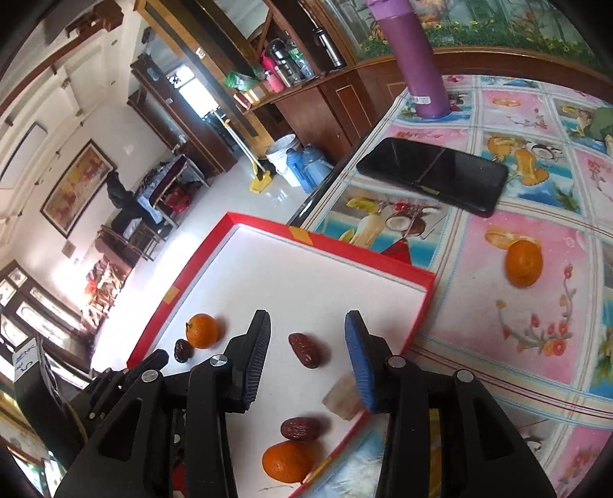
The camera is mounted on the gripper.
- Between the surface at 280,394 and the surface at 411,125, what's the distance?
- 37.8 cm.
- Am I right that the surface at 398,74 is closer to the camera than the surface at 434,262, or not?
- No.
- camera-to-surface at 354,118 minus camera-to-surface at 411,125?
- 92.1 cm.
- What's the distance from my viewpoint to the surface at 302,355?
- 15.5 cm.
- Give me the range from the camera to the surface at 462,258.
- 15.4 cm.
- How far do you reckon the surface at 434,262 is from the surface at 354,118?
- 134.7 cm.
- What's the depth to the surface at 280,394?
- 15.5 cm.
